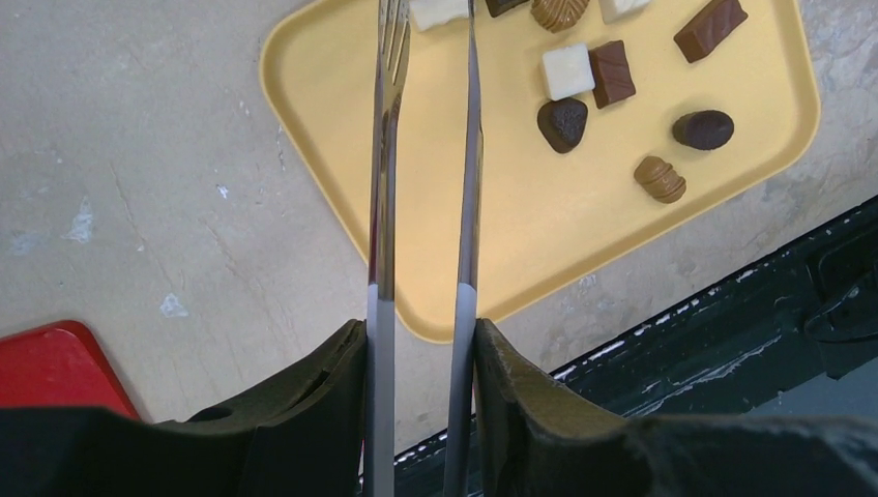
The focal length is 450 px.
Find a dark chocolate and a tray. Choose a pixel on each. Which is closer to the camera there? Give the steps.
Dark chocolate: at (562, 116), depth ≈ 26.4 cm
Tray: at (572, 214), depth ≈ 29.9 cm
Comparison: 26.4 < 29.9
Closer to the camera: dark chocolate
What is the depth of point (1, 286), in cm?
27.1
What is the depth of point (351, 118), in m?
0.267
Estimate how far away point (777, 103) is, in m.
0.293
